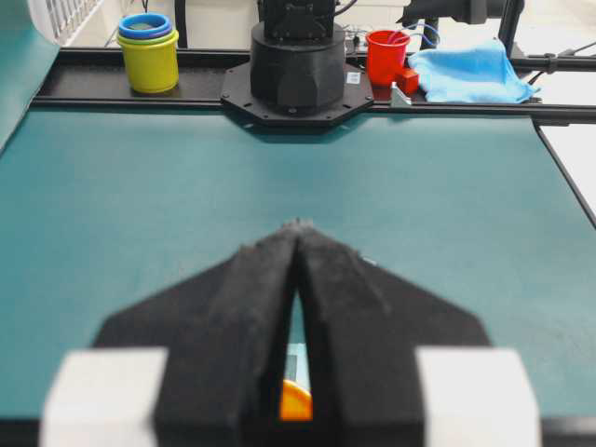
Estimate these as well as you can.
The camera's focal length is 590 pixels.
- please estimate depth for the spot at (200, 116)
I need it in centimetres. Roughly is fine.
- I'd say 83 centimetres.
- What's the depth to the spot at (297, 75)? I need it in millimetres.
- 749 millimetres from the camera.
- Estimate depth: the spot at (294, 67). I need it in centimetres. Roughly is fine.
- Somewhere near 74 centimetres.
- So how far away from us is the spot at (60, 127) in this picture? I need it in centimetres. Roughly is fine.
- 79 centimetres or so.
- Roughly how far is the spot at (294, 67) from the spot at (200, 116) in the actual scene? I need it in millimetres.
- About 162 millimetres.
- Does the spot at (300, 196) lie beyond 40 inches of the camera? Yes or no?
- No.
